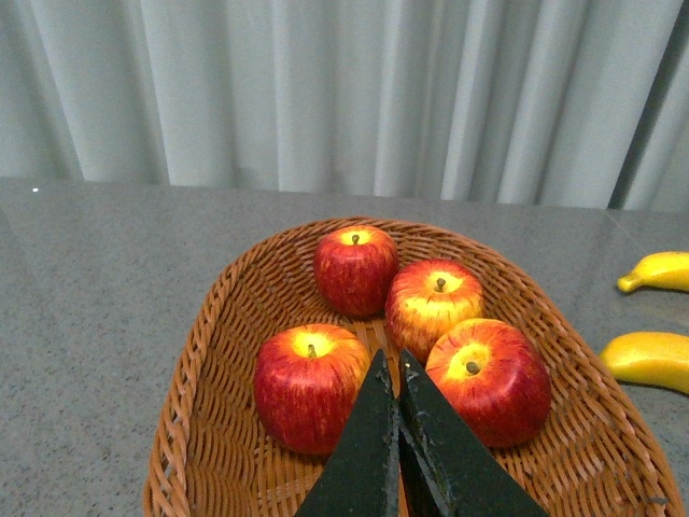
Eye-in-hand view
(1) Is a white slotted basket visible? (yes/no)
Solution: No
(2) Find the basket and give the pixel.
Solution: (205, 346)
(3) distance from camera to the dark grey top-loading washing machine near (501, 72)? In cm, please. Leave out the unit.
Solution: No dark grey top-loading washing machine in view
